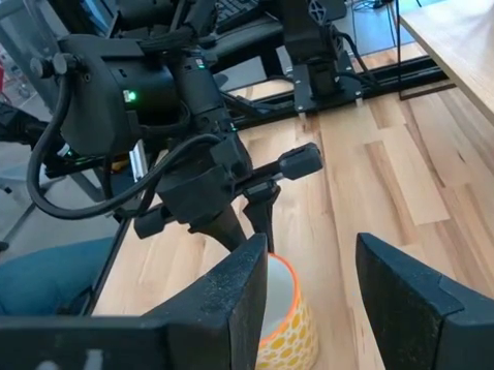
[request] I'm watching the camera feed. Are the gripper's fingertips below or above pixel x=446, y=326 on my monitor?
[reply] The gripper's fingertips appear above pixel x=446, y=326 in the shot.
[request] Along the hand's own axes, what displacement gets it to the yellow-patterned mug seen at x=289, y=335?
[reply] 0.6 centimeters to the left, 14.0 centimeters down and 10.4 centimeters forward, gripper frame.
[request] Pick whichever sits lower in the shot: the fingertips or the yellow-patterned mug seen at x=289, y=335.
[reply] In the shot, the yellow-patterned mug seen at x=289, y=335 appears lower than the fingertips.
